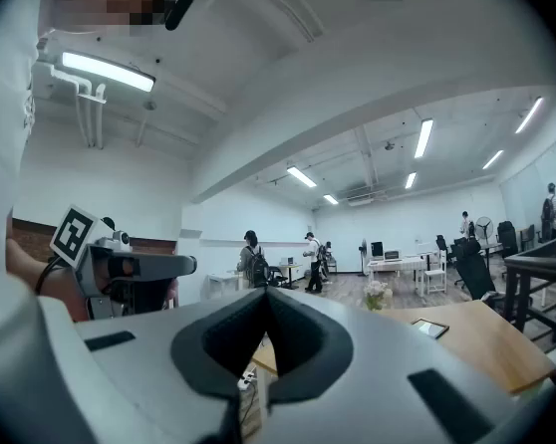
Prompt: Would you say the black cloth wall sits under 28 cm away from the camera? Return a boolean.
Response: Not in the image.

